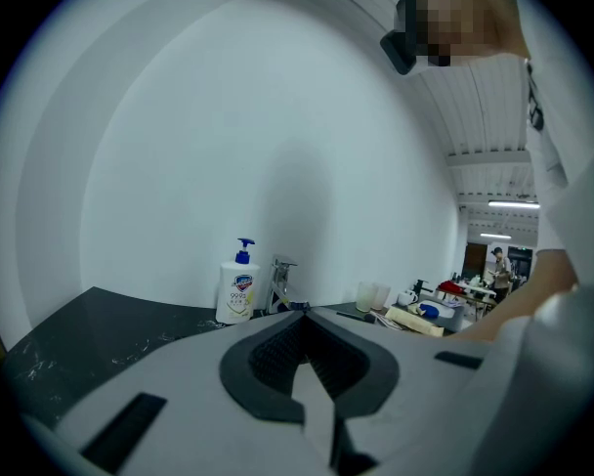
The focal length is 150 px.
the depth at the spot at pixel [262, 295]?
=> Seen from the camera, the spot at pixel [262, 295] lies at a depth of 0.419m.
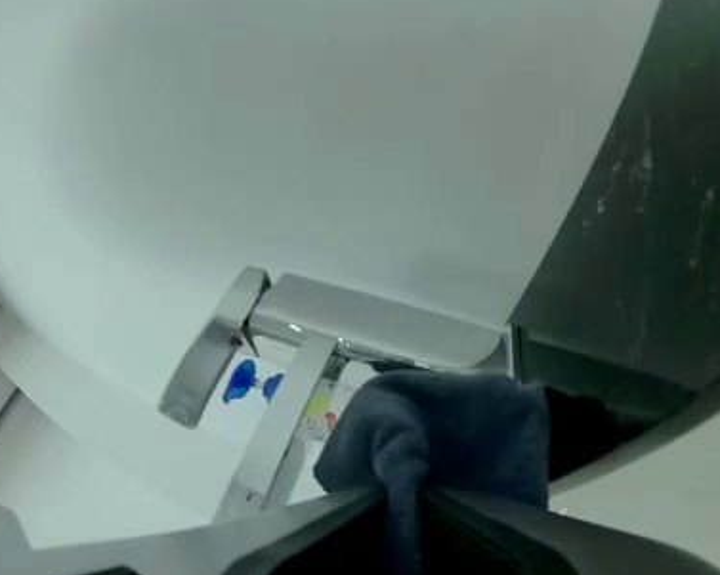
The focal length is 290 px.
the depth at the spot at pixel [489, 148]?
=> Seen from the camera, the spot at pixel [489, 148] lies at a depth of 0.139m.
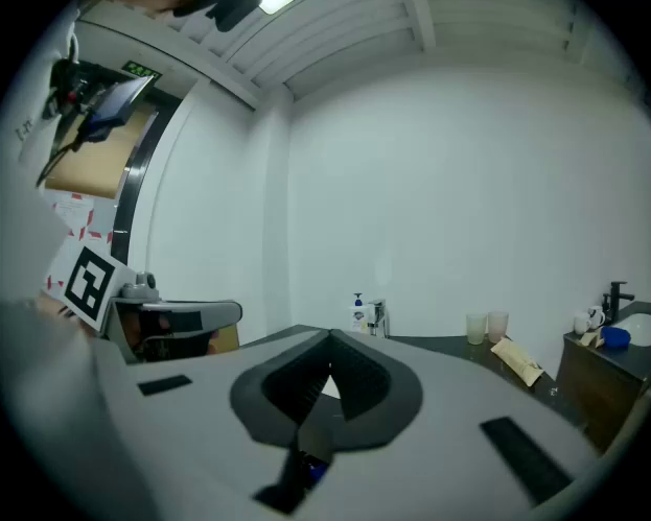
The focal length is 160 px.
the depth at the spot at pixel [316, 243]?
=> Seen from the camera, the spot at pixel [316, 243] lies at a depth of 0.883m.
